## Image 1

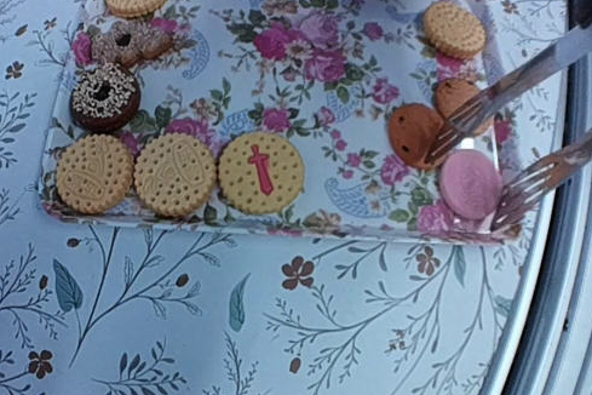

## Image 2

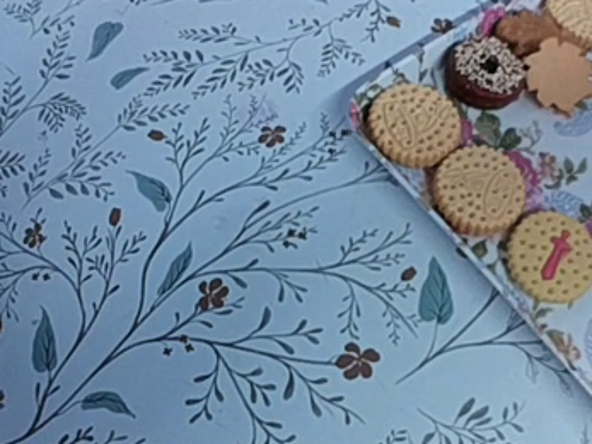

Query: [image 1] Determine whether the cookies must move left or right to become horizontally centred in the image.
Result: right
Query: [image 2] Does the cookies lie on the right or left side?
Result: right
